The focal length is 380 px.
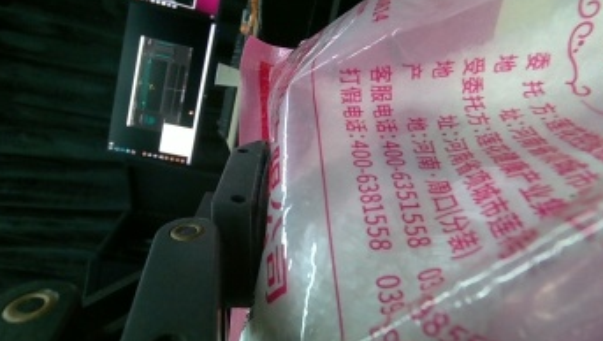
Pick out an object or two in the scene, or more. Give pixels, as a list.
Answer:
- bag [472, 164]

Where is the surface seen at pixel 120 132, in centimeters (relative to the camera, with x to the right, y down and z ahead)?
(-80.2, -16.7, 167.8)

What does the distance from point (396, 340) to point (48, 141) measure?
2262mm

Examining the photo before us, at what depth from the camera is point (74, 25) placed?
1816 mm

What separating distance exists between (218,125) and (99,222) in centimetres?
89.7

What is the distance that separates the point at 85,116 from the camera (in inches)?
74.98

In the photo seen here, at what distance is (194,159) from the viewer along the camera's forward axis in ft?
5.731

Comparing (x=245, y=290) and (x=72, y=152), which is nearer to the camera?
(x=245, y=290)

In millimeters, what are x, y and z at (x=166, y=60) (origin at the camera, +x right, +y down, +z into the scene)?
(-586, -476, 1648)

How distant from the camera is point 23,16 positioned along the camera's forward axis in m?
1.783

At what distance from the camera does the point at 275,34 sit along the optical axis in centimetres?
116.4

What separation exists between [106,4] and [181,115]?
0.687 metres

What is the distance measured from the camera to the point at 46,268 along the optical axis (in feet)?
6.547

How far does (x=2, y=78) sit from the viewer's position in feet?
5.997

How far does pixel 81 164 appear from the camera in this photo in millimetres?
1943

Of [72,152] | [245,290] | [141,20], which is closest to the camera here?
[245,290]

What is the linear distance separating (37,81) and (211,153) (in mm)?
962

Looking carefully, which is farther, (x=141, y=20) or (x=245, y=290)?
(x=141, y=20)
